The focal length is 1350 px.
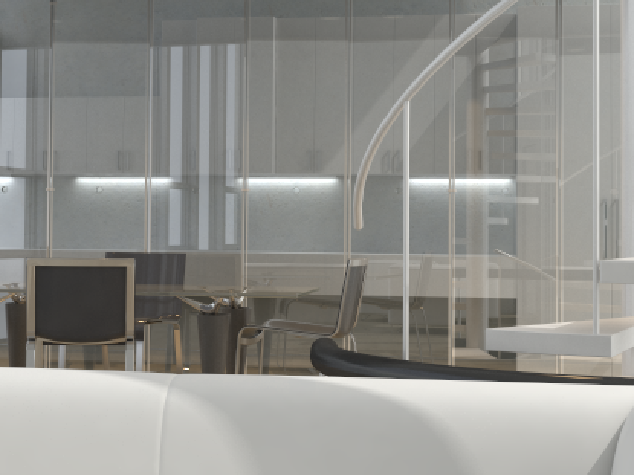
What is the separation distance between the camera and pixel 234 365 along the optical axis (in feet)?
25.5

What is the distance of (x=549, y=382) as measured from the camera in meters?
3.63

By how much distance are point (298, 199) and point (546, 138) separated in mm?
1615

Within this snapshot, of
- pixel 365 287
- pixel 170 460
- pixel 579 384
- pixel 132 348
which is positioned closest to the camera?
pixel 170 460

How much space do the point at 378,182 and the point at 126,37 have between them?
1948 mm

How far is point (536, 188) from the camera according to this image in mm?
8619

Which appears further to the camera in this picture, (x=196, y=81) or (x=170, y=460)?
(x=196, y=81)

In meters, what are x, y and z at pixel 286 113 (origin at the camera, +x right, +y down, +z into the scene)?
(-0.20, -0.81, 8.80)

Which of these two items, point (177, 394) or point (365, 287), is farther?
point (365, 287)

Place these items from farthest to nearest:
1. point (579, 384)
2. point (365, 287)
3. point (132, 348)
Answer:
point (365, 287) > point (132, 348) > point (579, 384)

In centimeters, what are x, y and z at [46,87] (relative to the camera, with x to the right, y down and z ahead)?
(-182, -101, 900)

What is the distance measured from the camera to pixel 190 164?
890cm

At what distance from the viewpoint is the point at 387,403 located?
10.5 ft

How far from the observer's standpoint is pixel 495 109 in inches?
340

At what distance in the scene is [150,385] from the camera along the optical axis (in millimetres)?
3310

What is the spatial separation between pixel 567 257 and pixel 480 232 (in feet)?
1.83

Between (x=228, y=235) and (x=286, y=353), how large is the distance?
0.85m

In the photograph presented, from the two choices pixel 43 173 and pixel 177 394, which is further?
pixel 43 173

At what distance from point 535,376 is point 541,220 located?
16.6 ft

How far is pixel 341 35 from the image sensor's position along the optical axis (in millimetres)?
8784

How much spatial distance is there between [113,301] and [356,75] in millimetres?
2739

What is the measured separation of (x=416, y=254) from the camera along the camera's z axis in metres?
8.70

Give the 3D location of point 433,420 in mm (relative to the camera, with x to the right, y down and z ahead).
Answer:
(266, 421, 3170)
